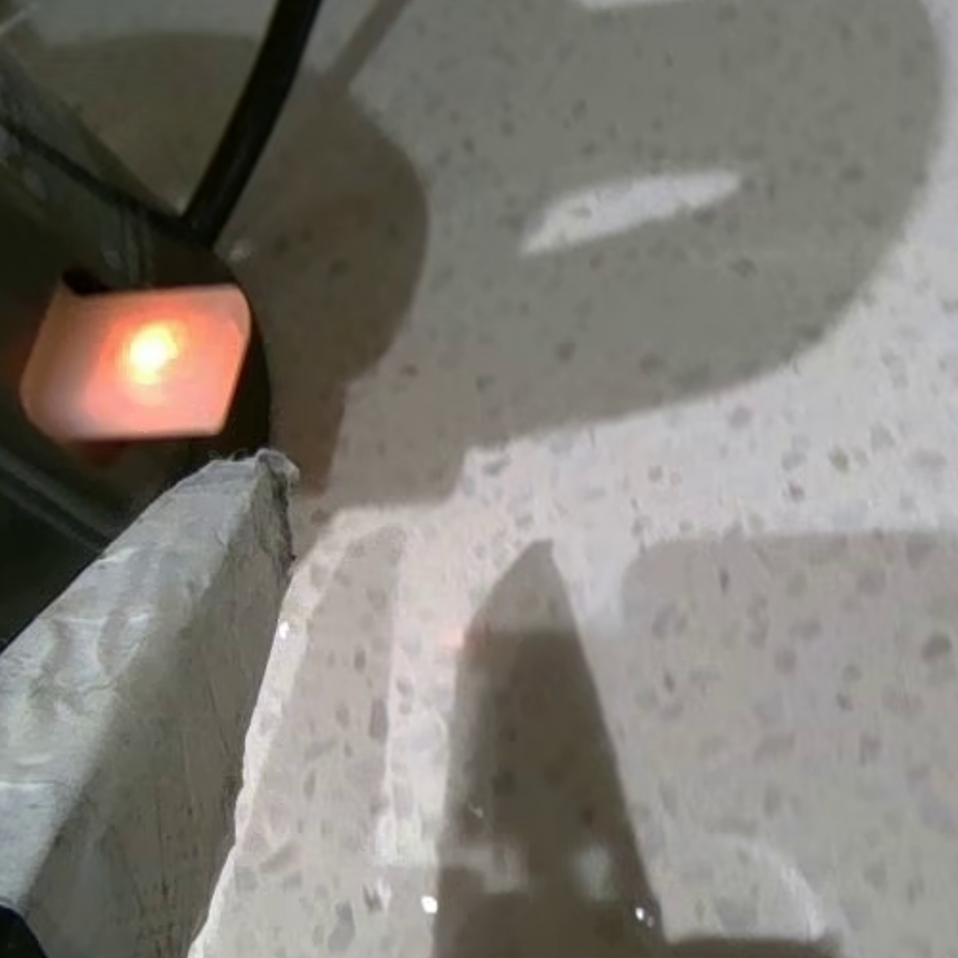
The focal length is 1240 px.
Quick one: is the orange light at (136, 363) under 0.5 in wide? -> no
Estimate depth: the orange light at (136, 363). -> 0.142 m
